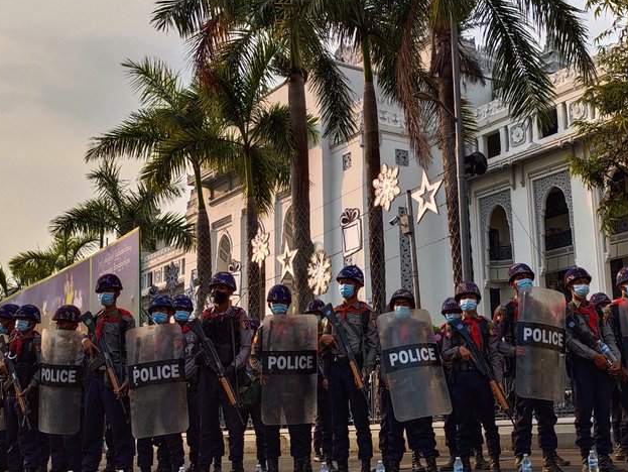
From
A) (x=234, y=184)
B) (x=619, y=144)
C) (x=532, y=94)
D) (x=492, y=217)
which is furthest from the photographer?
(x=234, y=184)

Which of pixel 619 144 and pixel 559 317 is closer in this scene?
pixel 559 317

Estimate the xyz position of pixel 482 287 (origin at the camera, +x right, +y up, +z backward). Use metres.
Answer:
(5.76, -1.78, -29.49)

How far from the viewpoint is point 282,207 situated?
36406 mm

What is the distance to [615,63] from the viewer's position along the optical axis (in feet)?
42.5

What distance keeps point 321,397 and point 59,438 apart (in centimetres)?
269

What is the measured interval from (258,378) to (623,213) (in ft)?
24.3

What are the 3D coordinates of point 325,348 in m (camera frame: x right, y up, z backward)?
(0.11, -1.01, -7.92)

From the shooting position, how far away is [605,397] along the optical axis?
7.63 metres

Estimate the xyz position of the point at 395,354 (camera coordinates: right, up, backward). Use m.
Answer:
(0.71, -1.02, -7.54)

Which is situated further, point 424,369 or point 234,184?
point 234,184

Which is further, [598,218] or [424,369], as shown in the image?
[598,218]

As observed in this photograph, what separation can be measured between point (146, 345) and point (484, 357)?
301cm

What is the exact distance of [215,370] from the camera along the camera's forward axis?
326 inches

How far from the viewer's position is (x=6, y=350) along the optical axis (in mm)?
9516

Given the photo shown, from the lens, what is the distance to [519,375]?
7.27 meters

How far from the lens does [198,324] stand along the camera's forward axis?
8.33 m

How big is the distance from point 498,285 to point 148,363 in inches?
926

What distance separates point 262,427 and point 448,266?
2261 centimetres

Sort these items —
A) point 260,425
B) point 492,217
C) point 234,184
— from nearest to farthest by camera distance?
point 260,425, point 492,217, point 234,184

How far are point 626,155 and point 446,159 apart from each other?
12.0 ft

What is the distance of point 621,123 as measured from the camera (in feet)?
39.2

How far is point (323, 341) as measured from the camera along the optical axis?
7.90 m
